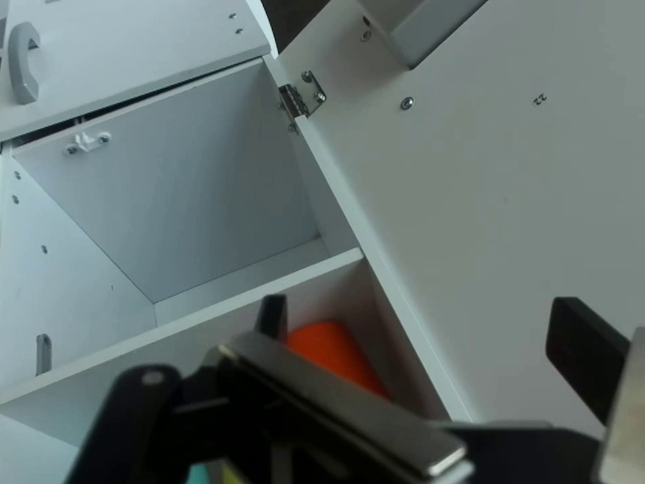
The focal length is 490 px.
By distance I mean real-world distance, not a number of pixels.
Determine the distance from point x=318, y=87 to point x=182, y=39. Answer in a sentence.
The actual distance between point x=318, y=87 and point x=182, y=39 is close to 16.2 centimeters.
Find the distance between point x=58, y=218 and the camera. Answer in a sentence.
The distance between the lens and point x=58, y=218 is 47.8 centimeters.
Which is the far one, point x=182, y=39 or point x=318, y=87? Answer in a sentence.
In terms of distance to the camera, between point x=182, y=39 and point x=318, y=87 the larger belongs to point x=182, y=39.
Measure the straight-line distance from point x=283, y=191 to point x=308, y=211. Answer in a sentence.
The distance separating point x=283, y=191 and point x=308, y=211 is roughly 4.6 centimeters.
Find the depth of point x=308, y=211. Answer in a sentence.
The distance from the camera to point x=308, y=211 is 58.6 centimeters.
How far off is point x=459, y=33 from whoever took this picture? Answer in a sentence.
The estimated depth of point x=459, y=33 from the camera is 31.7 centimeters.
